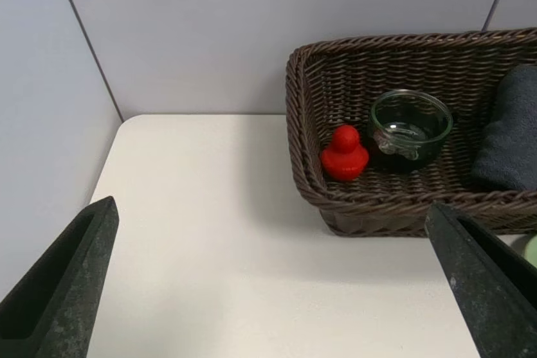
Depth of the dark basket at (452, 66) from the viewer?
a) 40.3 centimeters
b) 114.3 centimeters
c) 192.6 centimeters
d) 67.9 centimeters
a

Tell me how wide the red rubber duck at (343, 156) is.
a) 4.1 centimeters
b) 2.2 centimeters
a

